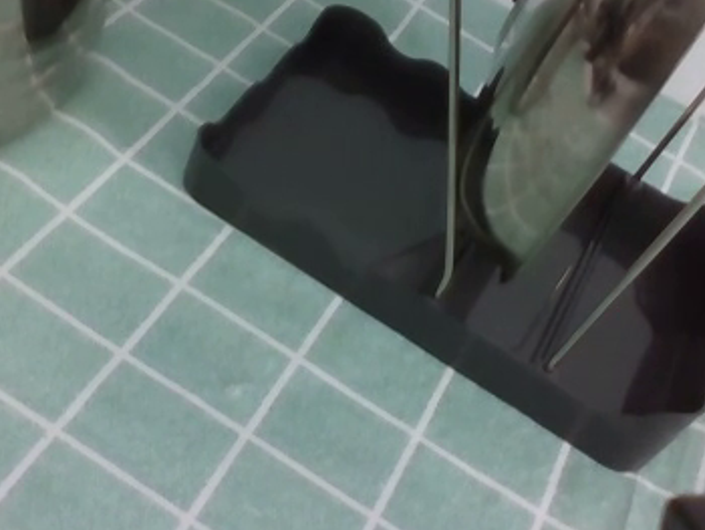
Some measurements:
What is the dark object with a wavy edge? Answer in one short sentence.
It is a shallow tray with raised sides.
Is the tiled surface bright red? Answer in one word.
No
Is the distance from the camera to pixel 262,432 greater than the distance to the spot at 367,182? Format: JSON
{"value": false}
In this picture, how far from the camera is pixel 595,252, in cm? Format: JSON
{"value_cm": 52.1}
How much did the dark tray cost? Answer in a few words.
Can't tell from the photo.
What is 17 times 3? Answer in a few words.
It's 51.
